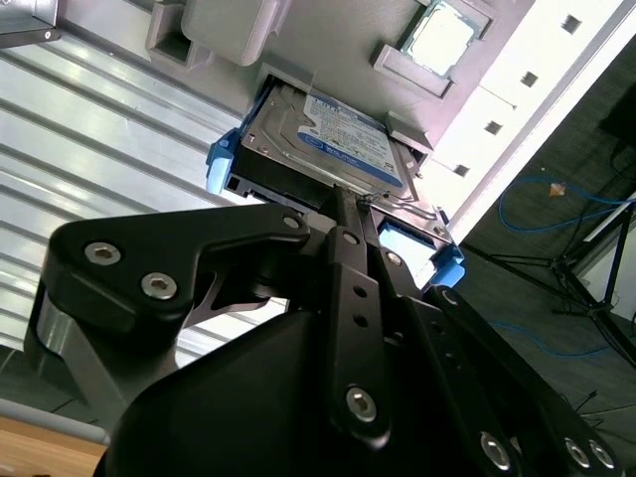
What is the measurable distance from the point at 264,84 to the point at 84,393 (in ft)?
0.701

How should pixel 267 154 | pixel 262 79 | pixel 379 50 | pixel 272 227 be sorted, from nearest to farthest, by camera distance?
pixel 272 227
pixel 267 154
pixel 262 79
pixel 379 50

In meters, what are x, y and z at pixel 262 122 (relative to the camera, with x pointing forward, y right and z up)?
(0.178, -0.024, 0.052)

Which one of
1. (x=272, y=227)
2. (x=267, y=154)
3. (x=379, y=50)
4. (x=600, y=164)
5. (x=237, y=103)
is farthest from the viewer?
(x=600, y=164)

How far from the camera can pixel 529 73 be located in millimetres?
277

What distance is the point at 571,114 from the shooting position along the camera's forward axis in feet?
3.446

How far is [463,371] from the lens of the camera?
8.1cm

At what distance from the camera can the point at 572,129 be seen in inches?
42.15

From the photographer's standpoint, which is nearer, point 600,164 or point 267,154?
point 267,154

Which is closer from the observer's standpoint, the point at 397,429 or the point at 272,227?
the point at 397,429

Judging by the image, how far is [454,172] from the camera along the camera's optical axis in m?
0.319

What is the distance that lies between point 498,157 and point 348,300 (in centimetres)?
27.4

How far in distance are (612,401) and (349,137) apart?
2.059 meters

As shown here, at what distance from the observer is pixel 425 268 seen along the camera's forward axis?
0.180 m

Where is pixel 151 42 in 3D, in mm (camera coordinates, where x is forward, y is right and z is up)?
(235, -100, 117)

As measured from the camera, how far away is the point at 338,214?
0.138 meters

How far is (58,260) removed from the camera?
68 millimetres

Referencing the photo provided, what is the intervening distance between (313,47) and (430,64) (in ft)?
0.261

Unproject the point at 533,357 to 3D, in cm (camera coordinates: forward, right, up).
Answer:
(151.7, 84.2, -47.1)

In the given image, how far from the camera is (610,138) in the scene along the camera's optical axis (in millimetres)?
1078

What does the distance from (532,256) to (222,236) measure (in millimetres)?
1393

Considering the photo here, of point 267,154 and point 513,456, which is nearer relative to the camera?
point 513,456

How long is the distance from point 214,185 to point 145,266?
0.082 meters
